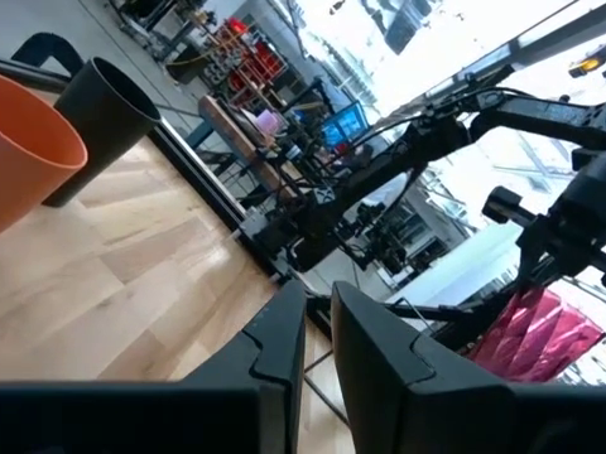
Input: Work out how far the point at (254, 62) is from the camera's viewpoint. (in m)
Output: The depth is 4.744 m.
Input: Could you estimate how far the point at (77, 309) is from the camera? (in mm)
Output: Depth: 314 mm.
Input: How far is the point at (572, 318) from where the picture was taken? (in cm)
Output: It's 45.7 cm away.
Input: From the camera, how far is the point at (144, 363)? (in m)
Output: 0.334 m or so.
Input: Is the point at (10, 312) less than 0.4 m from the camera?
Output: yes
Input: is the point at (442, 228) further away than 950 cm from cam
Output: no
